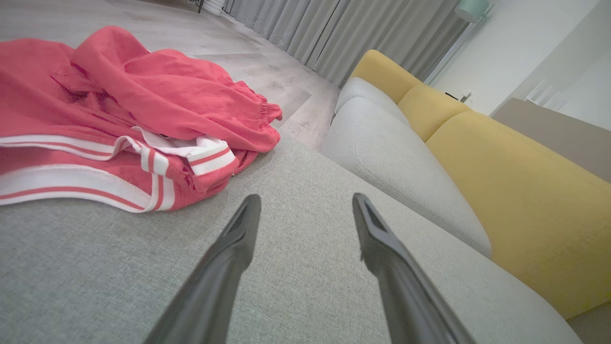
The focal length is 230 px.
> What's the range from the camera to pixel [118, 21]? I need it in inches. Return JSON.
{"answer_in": 49.9}
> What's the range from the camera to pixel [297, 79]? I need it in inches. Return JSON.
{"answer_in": 96.4}
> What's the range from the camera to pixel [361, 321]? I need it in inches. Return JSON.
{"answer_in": 8.0}
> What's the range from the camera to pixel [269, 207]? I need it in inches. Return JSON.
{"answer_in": 9.7}
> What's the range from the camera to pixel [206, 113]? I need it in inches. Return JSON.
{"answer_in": 9.1}
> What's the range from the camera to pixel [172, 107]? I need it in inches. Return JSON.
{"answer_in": 7.7}
